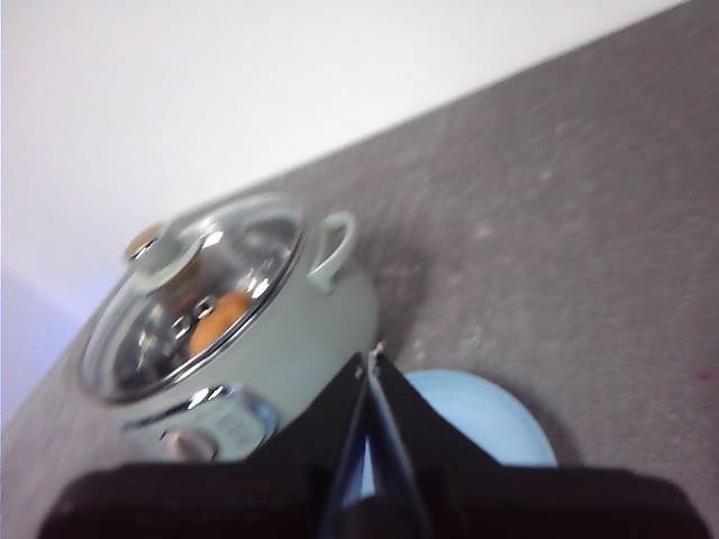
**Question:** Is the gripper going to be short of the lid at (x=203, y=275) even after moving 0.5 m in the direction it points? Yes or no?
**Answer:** no

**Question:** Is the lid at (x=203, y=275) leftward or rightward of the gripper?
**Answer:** Left, I think.

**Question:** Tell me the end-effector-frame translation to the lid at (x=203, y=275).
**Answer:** It's 0.164 m left, 0.118 m down and 0.355 m forward in the gripper's frame.

